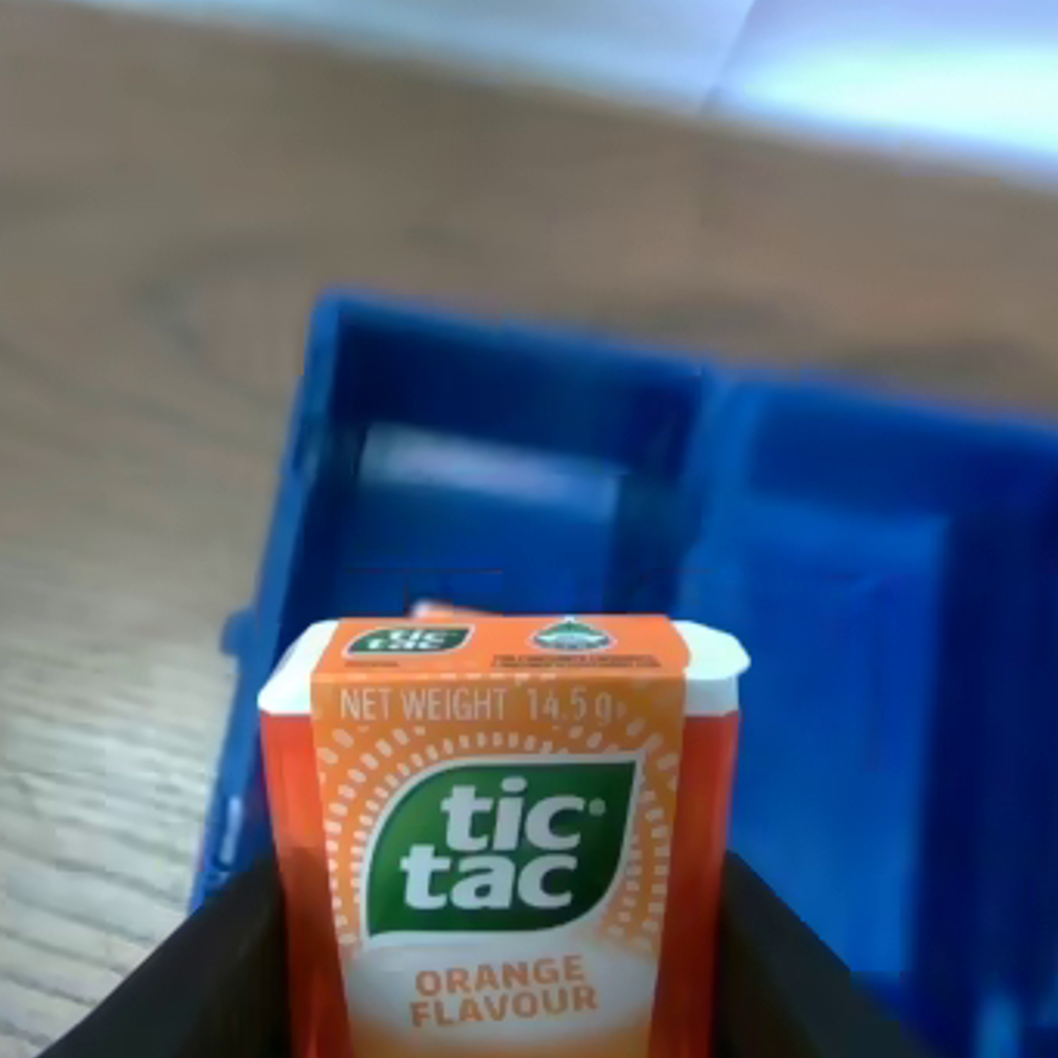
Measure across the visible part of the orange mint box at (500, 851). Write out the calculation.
True span: about 3.6 cm
Endpoints: (277, 851), (721, 851)
Span in pixels = 721 - 277 = 444 px
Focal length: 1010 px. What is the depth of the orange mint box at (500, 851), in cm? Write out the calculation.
Depth = focal length * true span / span in pixels = 1010 * 3.6 / 444 = 8.2 cm
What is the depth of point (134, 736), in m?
0.30
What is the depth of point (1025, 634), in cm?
28.1
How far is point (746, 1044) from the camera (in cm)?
6.6
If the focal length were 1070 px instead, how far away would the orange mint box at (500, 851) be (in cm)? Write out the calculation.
Depth = focal length * true span / span in pixels = 1070 * 3.6 / 444 = 8.7 cm
